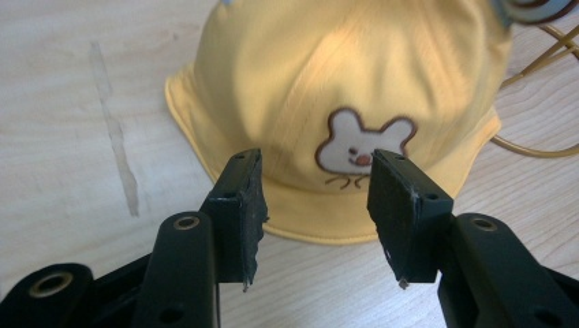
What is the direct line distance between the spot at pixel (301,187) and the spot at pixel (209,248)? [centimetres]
11.3
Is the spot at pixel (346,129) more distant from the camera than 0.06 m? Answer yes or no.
Yes.
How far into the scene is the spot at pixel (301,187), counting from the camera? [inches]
6.9
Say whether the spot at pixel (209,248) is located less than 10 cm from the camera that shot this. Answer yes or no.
Yes.
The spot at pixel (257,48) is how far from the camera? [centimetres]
13.7
